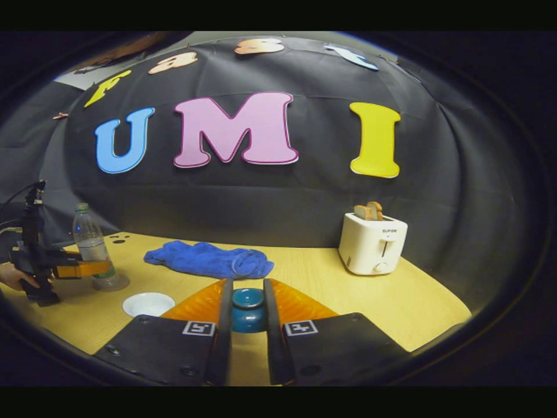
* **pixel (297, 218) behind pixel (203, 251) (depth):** 0.082 m.
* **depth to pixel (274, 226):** 0.553 m.
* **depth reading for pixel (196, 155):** 0.456 m.
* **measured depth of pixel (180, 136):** 0.430 m.
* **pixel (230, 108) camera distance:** 0.410 m.
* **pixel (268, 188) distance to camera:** 0.507 m.
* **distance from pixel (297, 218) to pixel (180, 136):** 0.466 m.
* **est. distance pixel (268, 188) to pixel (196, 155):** 0.245 m.
